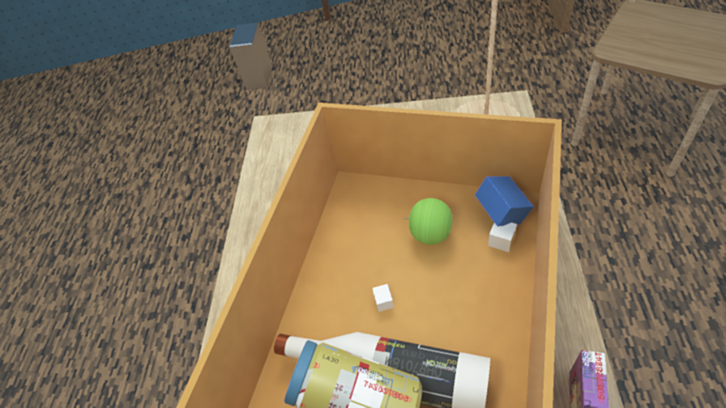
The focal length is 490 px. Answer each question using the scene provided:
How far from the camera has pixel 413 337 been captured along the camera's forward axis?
747 millimetres

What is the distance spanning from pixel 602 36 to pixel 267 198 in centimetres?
151.7

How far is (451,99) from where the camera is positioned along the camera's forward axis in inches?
42.31

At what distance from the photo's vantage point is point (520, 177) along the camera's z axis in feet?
2.84

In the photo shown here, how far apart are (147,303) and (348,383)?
1600 millimetres

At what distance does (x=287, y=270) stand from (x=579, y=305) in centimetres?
45.5

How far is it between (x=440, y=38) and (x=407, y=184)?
205.4 centimetres

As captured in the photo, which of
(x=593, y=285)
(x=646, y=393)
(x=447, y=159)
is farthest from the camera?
(x=593, y=285)

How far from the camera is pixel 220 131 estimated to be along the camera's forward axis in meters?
2.51

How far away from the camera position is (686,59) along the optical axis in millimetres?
1699

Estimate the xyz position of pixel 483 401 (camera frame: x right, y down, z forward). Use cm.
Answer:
(15.0, 24.7, 61.5)

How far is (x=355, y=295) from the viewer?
805 millimetres

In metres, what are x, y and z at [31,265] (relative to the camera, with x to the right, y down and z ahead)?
(-1.432, 0.264, 2.128)

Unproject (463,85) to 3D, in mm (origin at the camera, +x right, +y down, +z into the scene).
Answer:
(507, -597, 2479)

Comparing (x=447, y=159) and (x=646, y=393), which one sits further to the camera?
(x=646, y=393)

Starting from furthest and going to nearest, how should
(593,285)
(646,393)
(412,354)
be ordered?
1. (593,285)
2. (646,393)
3. (412,354)

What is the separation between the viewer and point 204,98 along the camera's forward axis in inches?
106.52

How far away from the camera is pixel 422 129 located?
0.84 metres

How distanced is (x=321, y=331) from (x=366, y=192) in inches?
11.29

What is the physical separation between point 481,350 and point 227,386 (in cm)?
36.0

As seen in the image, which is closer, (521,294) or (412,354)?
(412,354)

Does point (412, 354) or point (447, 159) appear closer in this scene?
point (412, 354)

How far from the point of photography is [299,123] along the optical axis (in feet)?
3.59
